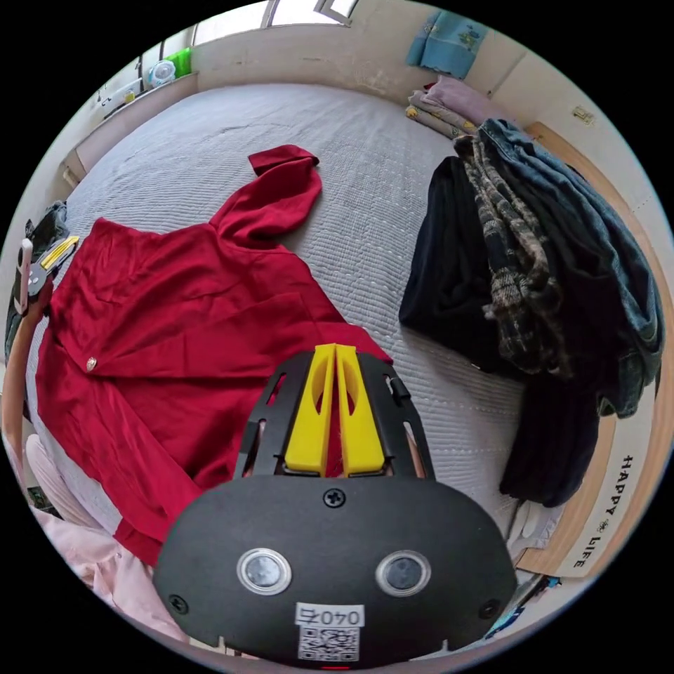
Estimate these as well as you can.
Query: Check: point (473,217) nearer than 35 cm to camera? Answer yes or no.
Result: yes
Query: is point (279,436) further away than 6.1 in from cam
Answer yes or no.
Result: no
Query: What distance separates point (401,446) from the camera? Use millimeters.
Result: 62 mm
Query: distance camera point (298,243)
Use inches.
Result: 10.2 in
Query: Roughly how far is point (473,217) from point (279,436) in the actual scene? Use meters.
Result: 0.307 m
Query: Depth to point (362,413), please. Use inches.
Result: 3.0 in
